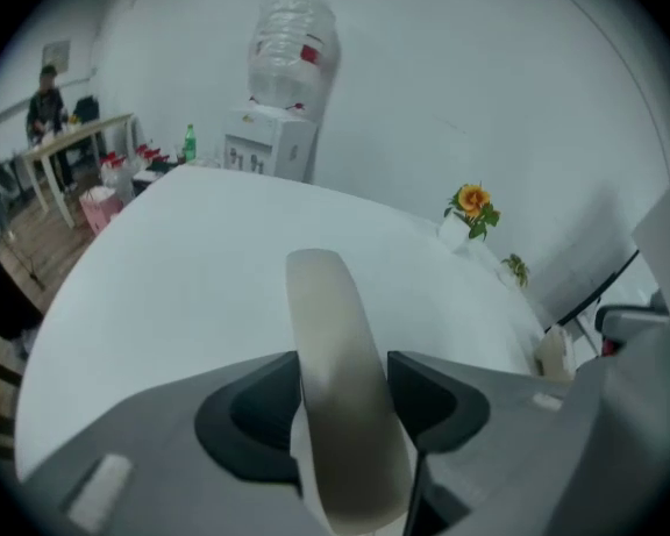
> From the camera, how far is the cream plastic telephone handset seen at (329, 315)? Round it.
Estimated at 0.10m.
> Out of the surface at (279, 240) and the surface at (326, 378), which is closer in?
The closer one is the surface at (326, 378).
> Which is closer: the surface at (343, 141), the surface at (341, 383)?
Going with the surface at (341, 383).
